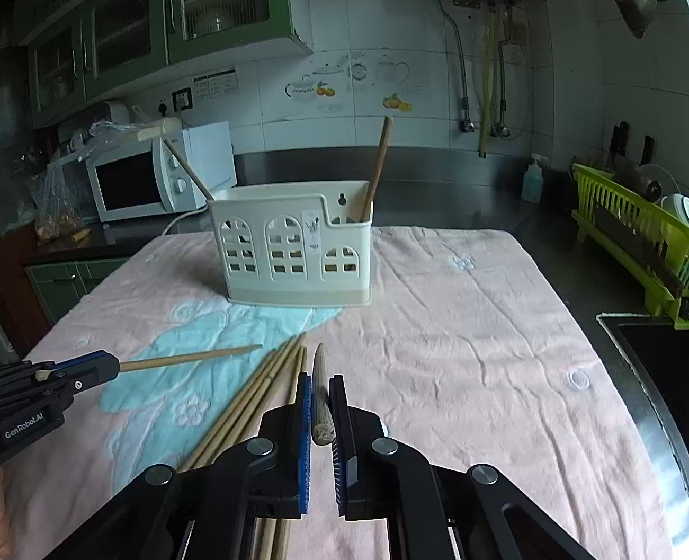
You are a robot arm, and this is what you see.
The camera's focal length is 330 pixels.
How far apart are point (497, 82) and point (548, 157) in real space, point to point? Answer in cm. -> approx. 30.4 cm
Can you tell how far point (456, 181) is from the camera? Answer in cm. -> approx. 108.5 cm
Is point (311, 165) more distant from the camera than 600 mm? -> yes
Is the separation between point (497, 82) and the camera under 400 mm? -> no
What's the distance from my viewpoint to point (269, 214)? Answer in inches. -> approx. 13.8 in
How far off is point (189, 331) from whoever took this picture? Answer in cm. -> approx. 36.1 cm
